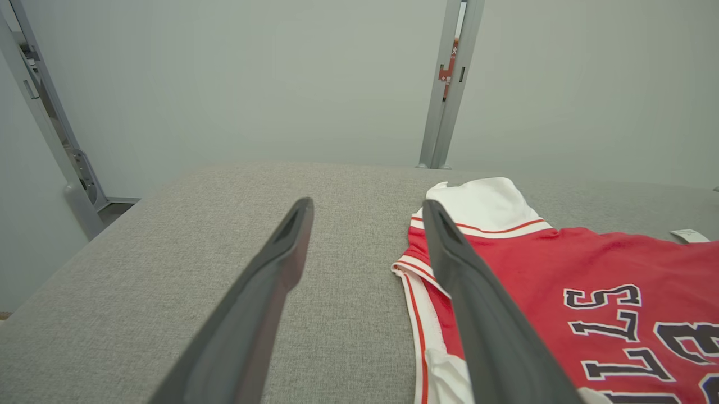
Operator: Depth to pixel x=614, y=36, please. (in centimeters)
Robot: Estimated at 61cm.
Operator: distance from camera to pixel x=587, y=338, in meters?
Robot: I'd say 0.20m.
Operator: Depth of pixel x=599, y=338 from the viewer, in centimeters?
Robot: About 20cm.
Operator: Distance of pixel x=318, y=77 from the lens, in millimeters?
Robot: 670mm, roughly.
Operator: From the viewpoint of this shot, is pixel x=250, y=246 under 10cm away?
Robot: no
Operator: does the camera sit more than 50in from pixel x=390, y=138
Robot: no
